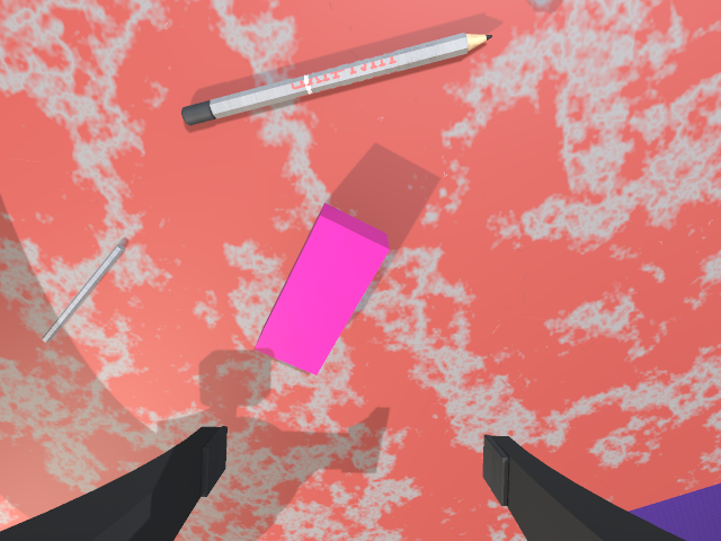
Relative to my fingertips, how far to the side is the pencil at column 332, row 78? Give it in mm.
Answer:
10 mm left
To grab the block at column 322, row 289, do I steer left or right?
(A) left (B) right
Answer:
(A)
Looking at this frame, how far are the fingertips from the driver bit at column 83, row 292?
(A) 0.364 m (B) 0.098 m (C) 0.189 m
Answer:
(C)
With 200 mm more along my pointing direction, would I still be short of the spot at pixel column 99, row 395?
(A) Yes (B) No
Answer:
(B)
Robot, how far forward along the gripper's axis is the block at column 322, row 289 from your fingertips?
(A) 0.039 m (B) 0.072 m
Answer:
(B)
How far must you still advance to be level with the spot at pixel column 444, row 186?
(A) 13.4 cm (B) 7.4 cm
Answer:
(B)
